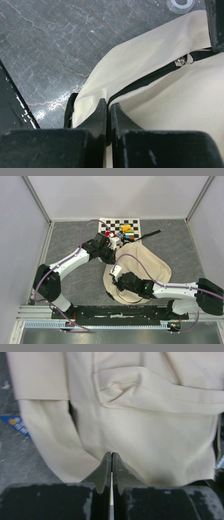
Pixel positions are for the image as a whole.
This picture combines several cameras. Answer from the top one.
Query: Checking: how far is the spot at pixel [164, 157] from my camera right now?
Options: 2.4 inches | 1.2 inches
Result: 1.2 inches
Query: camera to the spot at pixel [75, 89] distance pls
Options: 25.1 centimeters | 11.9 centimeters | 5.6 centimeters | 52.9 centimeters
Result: 25.1 centimeters
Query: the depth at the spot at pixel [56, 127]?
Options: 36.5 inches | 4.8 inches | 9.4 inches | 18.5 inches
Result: 9.4 inches
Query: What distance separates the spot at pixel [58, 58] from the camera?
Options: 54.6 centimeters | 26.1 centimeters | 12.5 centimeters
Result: 26.1 centimeters
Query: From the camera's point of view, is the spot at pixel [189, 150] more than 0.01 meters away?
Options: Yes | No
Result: Yes
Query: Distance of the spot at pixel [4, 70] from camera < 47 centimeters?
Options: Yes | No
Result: Yes
